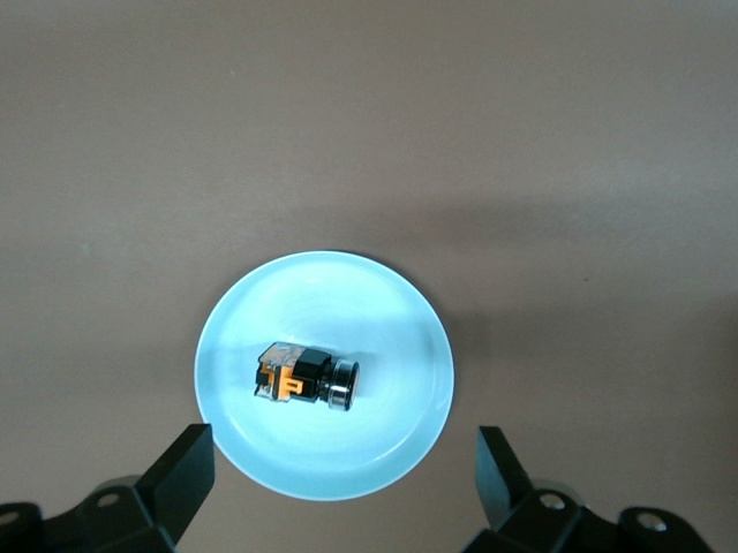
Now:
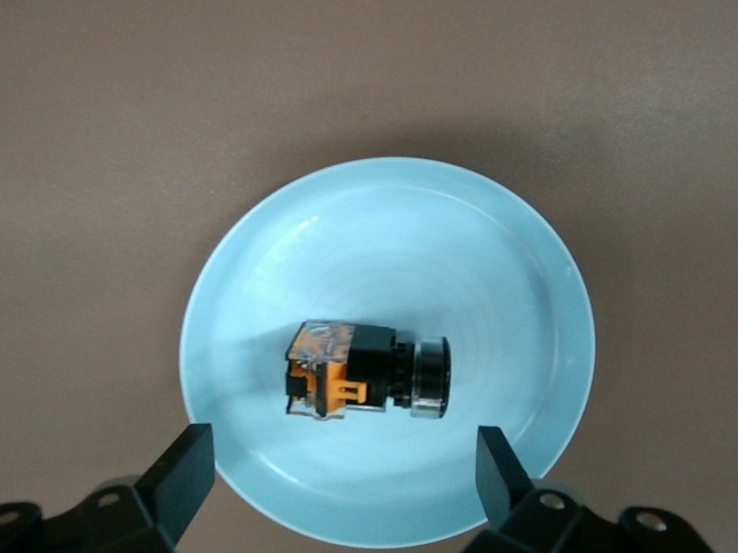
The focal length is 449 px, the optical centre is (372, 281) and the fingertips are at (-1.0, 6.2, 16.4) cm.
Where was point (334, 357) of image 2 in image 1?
[286, 364]
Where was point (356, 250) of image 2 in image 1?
[313, 302]
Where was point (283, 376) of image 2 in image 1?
[255, 371]
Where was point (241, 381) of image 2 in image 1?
[231, 372]
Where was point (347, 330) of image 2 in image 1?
[300, 350]
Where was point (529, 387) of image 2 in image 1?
[417, 400]
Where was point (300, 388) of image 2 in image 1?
[264, 380]
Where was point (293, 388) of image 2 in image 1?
[260, 380]
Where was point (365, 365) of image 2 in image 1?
[303, 371]
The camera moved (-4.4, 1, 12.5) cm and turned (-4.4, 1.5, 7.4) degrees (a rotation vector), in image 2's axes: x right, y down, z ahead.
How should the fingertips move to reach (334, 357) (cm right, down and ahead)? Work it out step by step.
In image 1: (286, 364)
Lens distortion: small
Without the rotation = (286, 364) rotated by (4.4, -1.5, -7.4) degrees = (284, 340)
Disparity in x = 284 - 334 = -50 px
Pixels from centre = 284 - 372 = -88 px
Depth = (focal length · move right - pixels from centre · move ahead) / disparity = (449 · (-4.4) - (-88) · 12.5) / (-50) = (-1975.6 - (-1100)) / (-50) = -875.6 / (-50) = 17.5 cm
Right of the camera = (x - centre x) · depth / focal length = (334 - 372) · 17.5 / 449 = -1.5 cm
Down from the camera = (y - centre y) · depth / focal length = (357 - 281) · 17.5 / 449 = 3.0 cm
Offset = (right, down, depth) - fingertips = (-1.5, 3.0, 17.5) - (-1.0, 6.2, 16.4) = (-0.5, -3.2, 1.1) cm
Between the fingers? no
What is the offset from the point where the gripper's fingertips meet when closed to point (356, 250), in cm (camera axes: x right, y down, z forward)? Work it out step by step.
In image 1: (313, 302)
Lens distortion: small
Without the rotation = (313, 302) rotated by (4.4, -1.5, -7.4) degrees = (302, 276)
Disparity in x = 302 - 356 = -54 px
Pixels from centre = 302 - 372 = -70 px
Depth = (focal length · move right - pixels from centre · move ahead) / disparity = (449 · (-4.4) - (-70) · 12.5) / (-54) = (-1975.6 - (-875)) / (-54) = -1100.6 / (-54) = 20.4 cm
Right of the camera = (x - centre x) · depth / focal length = (356 - 372) · 20.4 / 449 = -0.7 cm
Down from the camera = (y - centre y) · depth / focal length = (250 - 281) · 20.4 / 449 = -1.4 cm
Offset = (right, down, depth) - fingertips = (-0.7, -1.4, 20.4) - (-1.0, 6.2, 16.4) = (0.3, -7.6, 4.0) cm
Between the fingers? no
